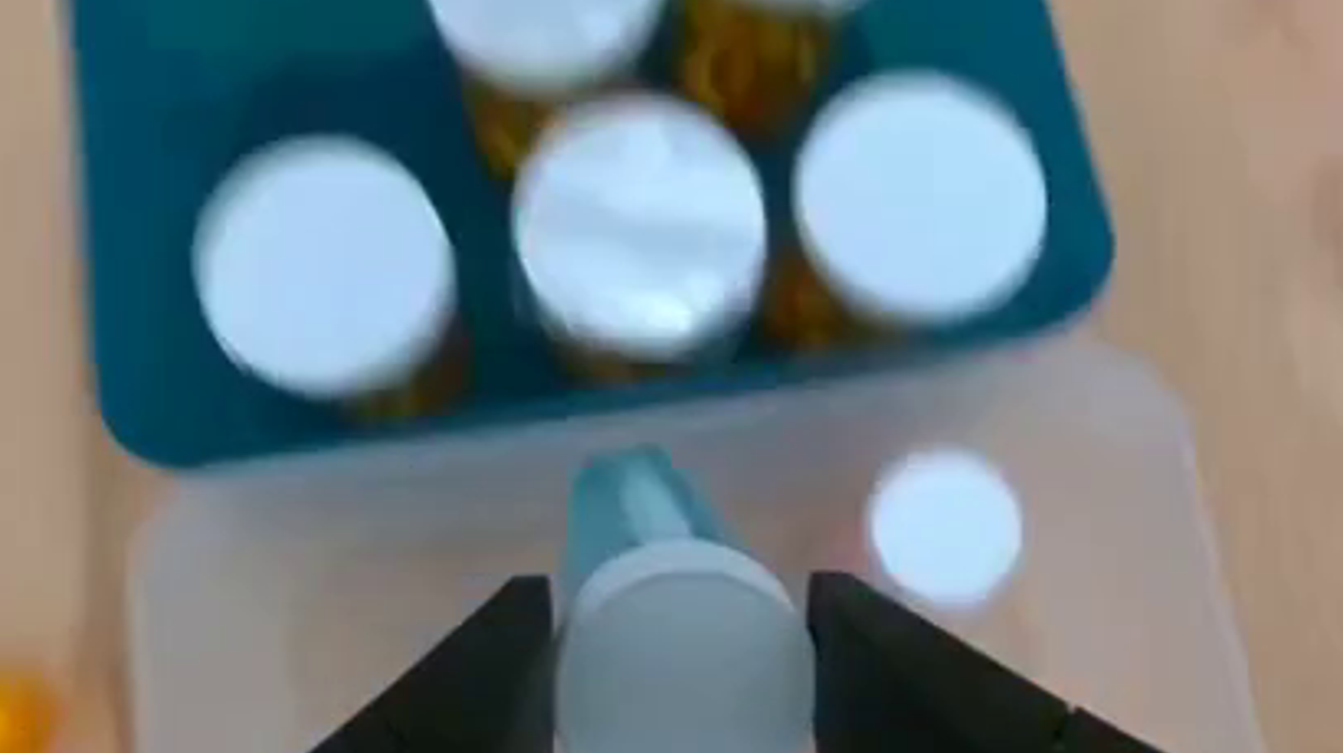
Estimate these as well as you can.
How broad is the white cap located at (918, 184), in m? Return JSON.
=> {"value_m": 0.045}
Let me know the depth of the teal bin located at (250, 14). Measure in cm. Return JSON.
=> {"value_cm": 24.6}
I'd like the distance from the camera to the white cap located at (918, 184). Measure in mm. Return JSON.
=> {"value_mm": 190}
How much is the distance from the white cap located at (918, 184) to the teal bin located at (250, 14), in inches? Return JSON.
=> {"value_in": 6.2}
